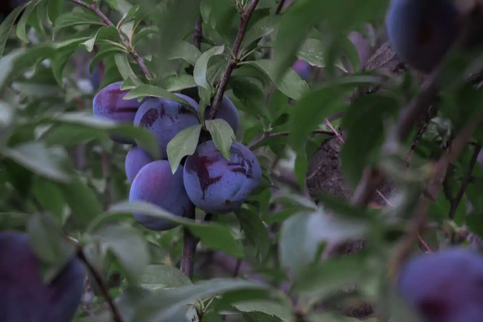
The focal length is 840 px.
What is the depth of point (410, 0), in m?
0.34
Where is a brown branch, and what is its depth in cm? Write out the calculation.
Location: (282, 134)
Opposite edges: (249, 143), (332, 131)
Size in pixels = √((332 − 249)² + (143 − 131)²) = 84 px
Actual size ≈ 5.8 cm
Depth = focal length × actual size ÷ size in pixels = 840 × 5.8 ÷ 84 = 58.0 cm
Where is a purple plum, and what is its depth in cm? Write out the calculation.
Location: (221, 177)
Opposite edges: (185, 186), (260, 168)
Size in pixels = √((260 − 185)² + (186 − 168)²) = 77 px
Actual size ≈ 4.6 cm
Depth = focal length × actual size ÷ size in pixels = 840 × 4.6 ÷ 77 = 50.2 cm
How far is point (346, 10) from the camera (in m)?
0.32
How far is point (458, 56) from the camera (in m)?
0.32
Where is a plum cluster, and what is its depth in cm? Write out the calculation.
Location: (191, 174)
Opposite edges: (94, 96), (242, 203)
Size in pixels = √((242 − 94)² + (203 − 96)²) = 183 px
Actual size ≈ 11.0 cm
Depth = focal length × actual size ÷ size in pixels = 840 × 11.0 ÷ 183 = 50.5 cm
